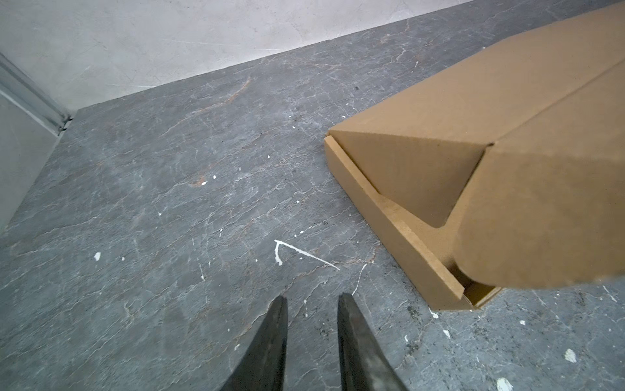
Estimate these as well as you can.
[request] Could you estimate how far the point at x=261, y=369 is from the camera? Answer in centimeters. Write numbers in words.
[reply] six centimetres
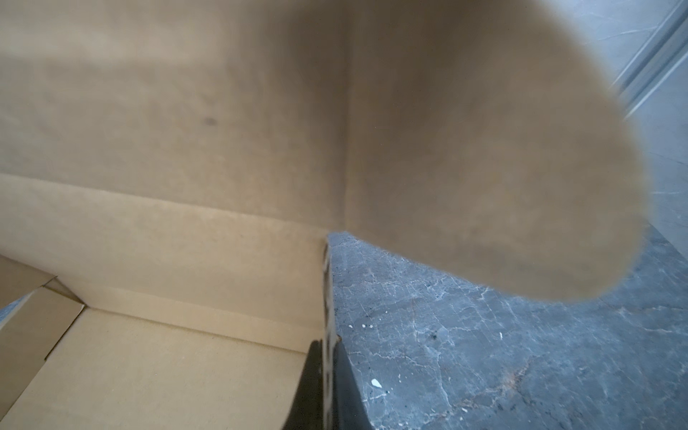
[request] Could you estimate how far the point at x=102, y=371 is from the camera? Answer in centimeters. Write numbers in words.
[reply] twenty-two centimetres
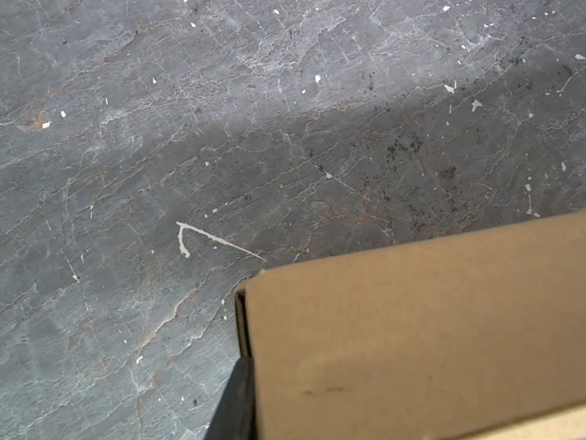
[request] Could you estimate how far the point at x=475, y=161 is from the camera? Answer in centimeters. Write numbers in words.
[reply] twenty-nine centimetres
